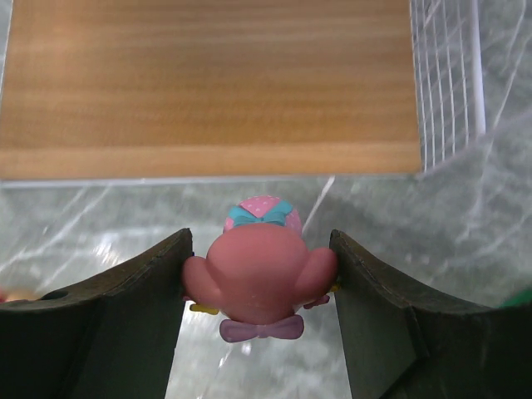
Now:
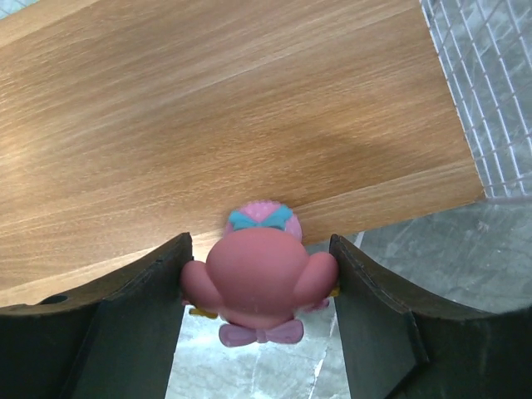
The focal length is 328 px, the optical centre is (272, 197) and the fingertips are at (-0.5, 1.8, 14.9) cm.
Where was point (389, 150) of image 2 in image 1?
[364, 122]
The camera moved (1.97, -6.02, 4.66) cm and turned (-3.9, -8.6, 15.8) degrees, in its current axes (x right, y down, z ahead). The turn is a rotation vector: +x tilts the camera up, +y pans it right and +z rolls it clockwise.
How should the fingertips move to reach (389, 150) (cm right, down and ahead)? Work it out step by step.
Match in image 1: (364, 122)
Lens distortion: small
Without the rotation = (364, 122) rotated by (3.9, 8.6, -15.8) degrees = (392, 63)
Disparity in y = 63 - 150 = -87 px
Pixels from centre = 63 - 197 = -134 px
Depth = (focal length * move down - pixels from centre * move ahead) / disparity = (328 * (-6.02) - (-134) * 4.66) / (-87) = (-1974.56 - (-624.44)) / (-87) = -1350.12 / (-87) = 15.5 cm
Right of the camera = (x - centre x) * depth / focal length = (389 - 272) * 15.5 / 328 = 5.5 cm
Down from the camera = (y - centre y) * depth / focal length = (150 - 197) * 15.5 / 328 = -2.2 cm
From the fingertips = (right, down, depth) - fingertips = (5.5, -2.2, 15.5) - (-0.5, 1.8, 14.9) = (6.0, -4.0, 0.6) cm
Would closing now pinch that exact spot? no
